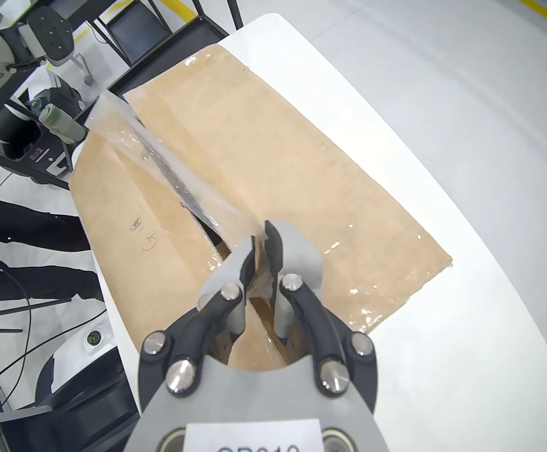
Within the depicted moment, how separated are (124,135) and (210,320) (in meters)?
0.192

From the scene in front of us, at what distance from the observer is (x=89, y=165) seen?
209 mm

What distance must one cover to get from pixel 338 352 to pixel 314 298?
19 mm

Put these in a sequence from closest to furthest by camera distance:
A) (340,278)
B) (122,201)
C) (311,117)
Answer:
(340,278)
(122,201)
(311,117)

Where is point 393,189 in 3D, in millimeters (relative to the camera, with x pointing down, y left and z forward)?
(-63, -195, 300)

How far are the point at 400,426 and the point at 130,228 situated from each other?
0.383m

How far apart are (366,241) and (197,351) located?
0.119m

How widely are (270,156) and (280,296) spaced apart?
12.8 cm

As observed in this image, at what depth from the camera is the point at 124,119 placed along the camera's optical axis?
184 millimetres

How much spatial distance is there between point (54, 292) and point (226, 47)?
3.411ft

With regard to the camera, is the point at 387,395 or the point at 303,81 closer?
the point at 387,395

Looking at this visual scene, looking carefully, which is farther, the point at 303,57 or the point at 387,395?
the point at 303,57

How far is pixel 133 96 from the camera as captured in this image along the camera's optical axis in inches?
7.90

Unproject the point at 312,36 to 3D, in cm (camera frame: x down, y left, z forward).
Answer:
(-118.6, -29.7, 114.3)

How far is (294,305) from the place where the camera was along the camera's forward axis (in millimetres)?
78

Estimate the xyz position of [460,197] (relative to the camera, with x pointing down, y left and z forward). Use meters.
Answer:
(-0.150, -0.821, 0.801)

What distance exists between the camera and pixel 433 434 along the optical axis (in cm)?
23.5

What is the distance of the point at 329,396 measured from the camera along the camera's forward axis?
0.186ft

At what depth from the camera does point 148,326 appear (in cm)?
15.6

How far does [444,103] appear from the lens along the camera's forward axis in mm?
885

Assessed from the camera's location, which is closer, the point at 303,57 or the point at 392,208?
the point at 392,208

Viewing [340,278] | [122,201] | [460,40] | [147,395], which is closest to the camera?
[147,395]

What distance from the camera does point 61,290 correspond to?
2.671 ft
